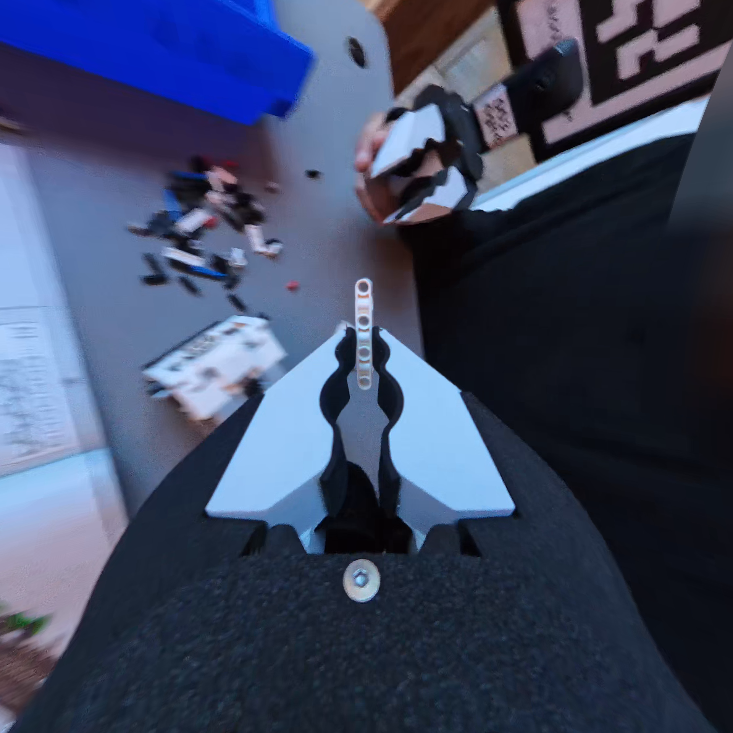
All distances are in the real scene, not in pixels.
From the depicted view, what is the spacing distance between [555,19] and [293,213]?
1.610 feet

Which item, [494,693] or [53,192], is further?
[53,192]

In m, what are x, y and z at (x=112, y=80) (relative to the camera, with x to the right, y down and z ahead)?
(-0.183, -0.206, 0.221)

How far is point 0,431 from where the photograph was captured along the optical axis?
0.169 meters

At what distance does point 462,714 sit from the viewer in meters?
0.038

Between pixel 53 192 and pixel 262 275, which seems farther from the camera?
pixel 262 275

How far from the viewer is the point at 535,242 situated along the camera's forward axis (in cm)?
39.7

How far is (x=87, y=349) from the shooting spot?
0.202 meters

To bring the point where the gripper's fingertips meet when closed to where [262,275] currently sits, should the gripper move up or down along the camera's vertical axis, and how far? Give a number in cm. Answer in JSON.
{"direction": "up", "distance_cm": 7.1}

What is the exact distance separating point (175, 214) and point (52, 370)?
0.138 meters

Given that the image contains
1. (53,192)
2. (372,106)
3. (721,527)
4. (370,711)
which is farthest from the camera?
(372,106)

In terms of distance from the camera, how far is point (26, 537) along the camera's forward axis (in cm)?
16.4

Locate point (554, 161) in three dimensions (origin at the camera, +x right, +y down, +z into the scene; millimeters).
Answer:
(970, -1056, 1583)

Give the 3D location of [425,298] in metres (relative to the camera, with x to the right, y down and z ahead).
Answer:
(0.089, -0.103, 0.465)

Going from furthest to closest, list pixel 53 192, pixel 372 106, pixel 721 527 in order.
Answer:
1. pixel 372 106
2. pixel 721 527
3. pixel 53 192

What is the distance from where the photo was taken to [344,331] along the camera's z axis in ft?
0.429

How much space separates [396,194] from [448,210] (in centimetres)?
7.7

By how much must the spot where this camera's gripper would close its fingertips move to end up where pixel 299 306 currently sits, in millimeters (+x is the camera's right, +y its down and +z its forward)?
(-68, -47, 161)

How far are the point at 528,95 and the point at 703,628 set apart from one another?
461 millimetres

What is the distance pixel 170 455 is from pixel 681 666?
0.462m

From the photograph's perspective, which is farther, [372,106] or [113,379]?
[372,106]

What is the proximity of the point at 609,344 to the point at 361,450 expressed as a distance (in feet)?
0.942

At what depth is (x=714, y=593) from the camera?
0.256m

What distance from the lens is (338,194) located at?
359 millimetres

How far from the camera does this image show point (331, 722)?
0.121ft

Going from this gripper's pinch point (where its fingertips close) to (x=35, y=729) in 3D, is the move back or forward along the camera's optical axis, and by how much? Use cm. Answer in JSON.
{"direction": "back", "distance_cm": 11.4}

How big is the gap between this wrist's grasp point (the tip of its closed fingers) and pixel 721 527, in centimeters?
34.7
